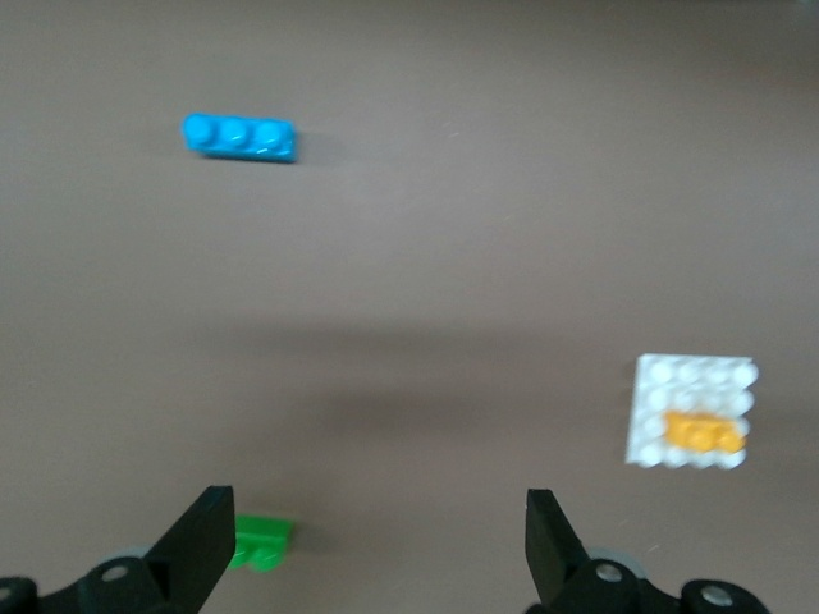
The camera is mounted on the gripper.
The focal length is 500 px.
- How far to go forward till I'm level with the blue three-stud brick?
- The blue three-stud brick: 12.3 in.
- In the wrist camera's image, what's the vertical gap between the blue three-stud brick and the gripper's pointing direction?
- Shift 7.7 in up to line up.
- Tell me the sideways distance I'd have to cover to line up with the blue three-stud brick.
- Estimate: 5.0 in left.
